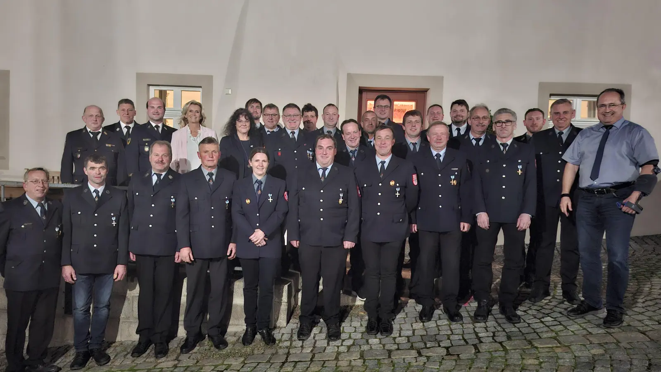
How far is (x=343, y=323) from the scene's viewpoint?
4.47m

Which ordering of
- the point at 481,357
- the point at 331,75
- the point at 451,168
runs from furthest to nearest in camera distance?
the point at 331,75 → the point at 451,168 → the point at 481,357

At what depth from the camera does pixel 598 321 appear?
13.5 feet

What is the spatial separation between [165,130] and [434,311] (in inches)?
139

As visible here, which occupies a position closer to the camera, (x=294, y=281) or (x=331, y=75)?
(x=294, y=281)

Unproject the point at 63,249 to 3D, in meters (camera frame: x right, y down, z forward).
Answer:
(-2.24, 0.54, 3.87)

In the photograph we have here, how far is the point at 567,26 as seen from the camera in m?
7.24

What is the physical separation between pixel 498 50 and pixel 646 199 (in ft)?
11.5

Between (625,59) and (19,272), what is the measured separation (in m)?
8.58

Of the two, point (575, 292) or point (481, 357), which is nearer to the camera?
point (481, 357)

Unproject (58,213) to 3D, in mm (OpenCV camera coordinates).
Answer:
(-2292, 231, 3875)

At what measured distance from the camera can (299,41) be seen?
709 centimetres

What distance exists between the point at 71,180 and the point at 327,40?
4093mm

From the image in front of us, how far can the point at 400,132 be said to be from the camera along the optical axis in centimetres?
520

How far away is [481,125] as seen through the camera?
4.70 meters

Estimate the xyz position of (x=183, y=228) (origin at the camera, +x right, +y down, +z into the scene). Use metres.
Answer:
(-1.25, 0.36, 3.93)

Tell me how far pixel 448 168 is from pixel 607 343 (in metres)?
1.89

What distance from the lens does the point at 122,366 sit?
389cm

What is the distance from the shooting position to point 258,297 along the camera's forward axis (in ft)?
13.5

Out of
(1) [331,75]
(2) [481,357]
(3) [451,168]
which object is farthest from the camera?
(1) [331,75]

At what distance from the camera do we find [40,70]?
723 cm

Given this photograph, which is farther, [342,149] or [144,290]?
[342,149]

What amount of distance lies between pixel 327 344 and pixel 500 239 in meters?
4.60
